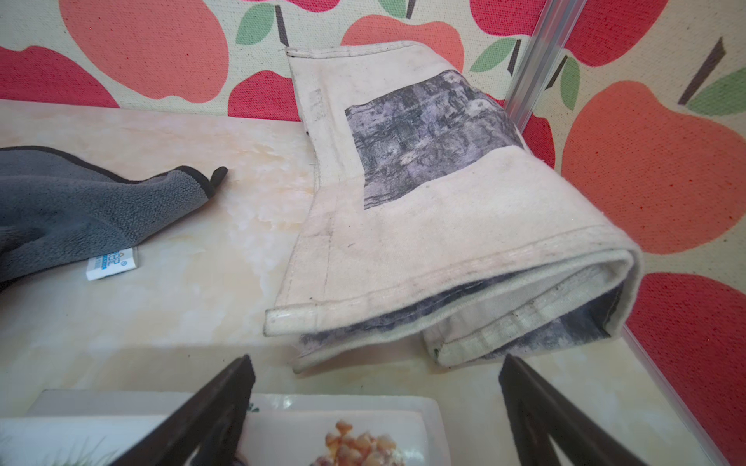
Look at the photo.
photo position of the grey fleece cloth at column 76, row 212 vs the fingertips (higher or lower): higher
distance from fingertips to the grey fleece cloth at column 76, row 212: 252 mm
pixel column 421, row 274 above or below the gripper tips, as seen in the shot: above
